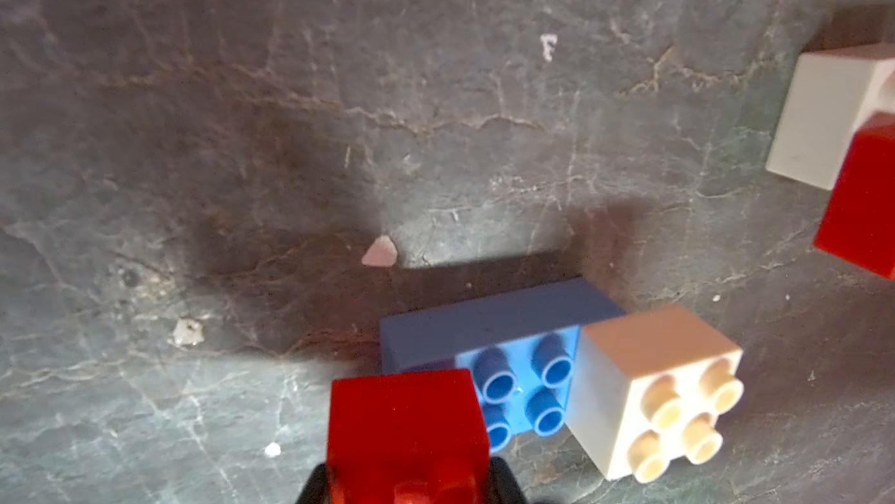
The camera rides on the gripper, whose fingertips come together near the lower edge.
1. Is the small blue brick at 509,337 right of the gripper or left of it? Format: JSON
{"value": "right"}
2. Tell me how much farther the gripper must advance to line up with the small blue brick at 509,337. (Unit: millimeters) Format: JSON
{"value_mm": 25}
